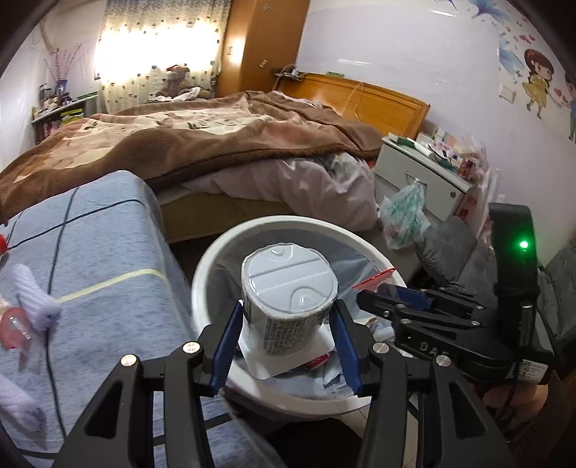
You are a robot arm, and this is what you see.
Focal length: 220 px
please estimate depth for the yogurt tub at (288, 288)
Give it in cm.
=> 10.1 centimetres
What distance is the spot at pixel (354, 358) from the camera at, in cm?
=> 7.2 centimetres
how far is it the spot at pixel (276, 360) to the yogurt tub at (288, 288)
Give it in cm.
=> 5.7 centimetres
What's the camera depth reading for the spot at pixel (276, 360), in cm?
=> 12.4 centimetres
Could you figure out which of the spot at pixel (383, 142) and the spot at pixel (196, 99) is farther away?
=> The spot at pixel (196, 99)
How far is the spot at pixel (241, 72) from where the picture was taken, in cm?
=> 148.9 centimetres
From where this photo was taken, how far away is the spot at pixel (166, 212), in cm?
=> 53.5 centimetres
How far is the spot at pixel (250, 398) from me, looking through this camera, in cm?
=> 13.2 centimetres
